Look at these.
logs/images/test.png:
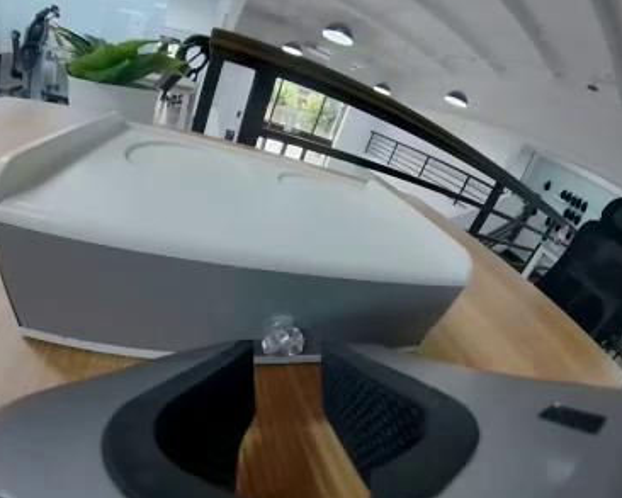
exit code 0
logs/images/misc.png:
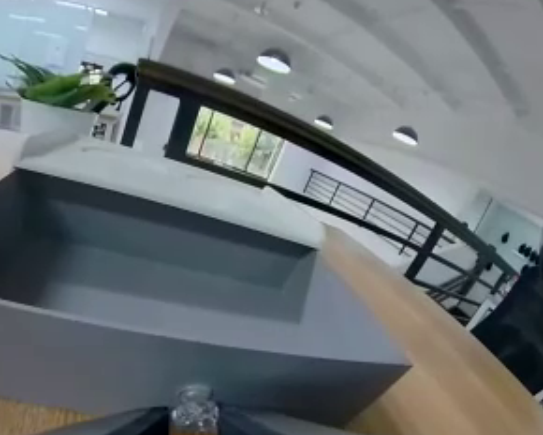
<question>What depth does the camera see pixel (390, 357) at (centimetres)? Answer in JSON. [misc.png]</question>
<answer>{"answer_cm": 16}</answer>
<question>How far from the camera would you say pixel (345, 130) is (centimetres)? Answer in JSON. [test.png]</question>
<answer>{"answer_cm": 606}</answer>
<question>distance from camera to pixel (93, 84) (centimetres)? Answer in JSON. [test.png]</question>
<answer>{"answer_cm": 16}</answer>
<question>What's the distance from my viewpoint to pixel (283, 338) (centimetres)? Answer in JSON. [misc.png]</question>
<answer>{"answer_cm": 21}</answer>
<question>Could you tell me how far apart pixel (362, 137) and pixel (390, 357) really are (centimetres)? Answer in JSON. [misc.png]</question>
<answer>{"answer_cm": 731}</answer>
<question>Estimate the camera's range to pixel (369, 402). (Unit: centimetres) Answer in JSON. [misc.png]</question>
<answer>{"answer_cm": 15}</answer>
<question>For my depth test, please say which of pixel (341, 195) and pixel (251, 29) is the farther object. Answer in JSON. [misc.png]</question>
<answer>{"answer": "pixel (341, 195)"}</answer>
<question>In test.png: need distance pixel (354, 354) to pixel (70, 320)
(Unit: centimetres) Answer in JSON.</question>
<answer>{"answer_cm": 12}</answer>
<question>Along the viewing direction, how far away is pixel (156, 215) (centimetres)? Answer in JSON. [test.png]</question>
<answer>{"answer_cm": 9}</answer>
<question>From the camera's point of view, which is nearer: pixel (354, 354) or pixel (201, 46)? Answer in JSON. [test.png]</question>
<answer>{"answer": "pixel (354, 354)"}</answer>
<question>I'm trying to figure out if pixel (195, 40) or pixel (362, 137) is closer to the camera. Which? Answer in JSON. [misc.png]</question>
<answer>{"answer": "pixel (195, 40)"}</answer>
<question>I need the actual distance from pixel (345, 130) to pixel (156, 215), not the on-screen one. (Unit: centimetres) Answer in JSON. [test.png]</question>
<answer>{"answer_cm": 675}</answer>
